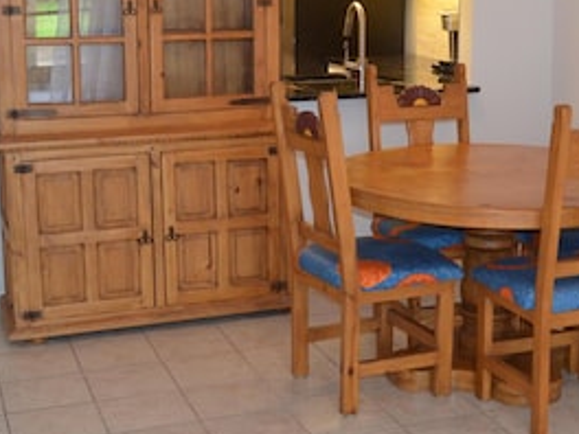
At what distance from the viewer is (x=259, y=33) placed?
15.3ft

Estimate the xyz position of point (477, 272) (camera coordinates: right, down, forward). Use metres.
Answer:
(0.63, 0.19, 3.76)

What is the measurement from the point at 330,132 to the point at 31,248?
154 cm

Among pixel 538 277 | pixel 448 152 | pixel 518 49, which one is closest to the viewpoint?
pixel 538 277

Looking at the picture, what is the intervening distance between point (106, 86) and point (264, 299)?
110 centimetres

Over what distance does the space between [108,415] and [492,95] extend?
2.66m

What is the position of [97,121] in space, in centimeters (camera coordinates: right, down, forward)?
(-77, -39, 457)

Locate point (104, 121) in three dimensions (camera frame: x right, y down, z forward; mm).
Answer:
(-743, -387, 4584)

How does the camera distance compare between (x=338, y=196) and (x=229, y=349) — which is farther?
(x=229, y=349)

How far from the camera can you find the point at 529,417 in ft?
12.1

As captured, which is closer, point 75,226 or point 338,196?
point 338,196

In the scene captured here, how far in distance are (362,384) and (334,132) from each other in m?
1.04

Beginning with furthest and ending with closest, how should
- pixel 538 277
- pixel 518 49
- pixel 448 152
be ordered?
1. pixel 518 49
2. pixel 448 152
3. pixel 538 277

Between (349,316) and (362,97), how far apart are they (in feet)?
5.88

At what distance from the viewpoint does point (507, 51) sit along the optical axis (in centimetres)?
552

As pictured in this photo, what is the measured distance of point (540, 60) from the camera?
5.58 m

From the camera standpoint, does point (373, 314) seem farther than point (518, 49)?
No

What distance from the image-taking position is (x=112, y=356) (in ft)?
14.6

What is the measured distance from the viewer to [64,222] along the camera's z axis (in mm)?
4505

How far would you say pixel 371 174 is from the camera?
3916 mm

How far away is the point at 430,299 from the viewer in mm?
4946

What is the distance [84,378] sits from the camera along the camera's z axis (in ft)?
13.8

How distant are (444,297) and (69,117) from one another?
1.73 metres
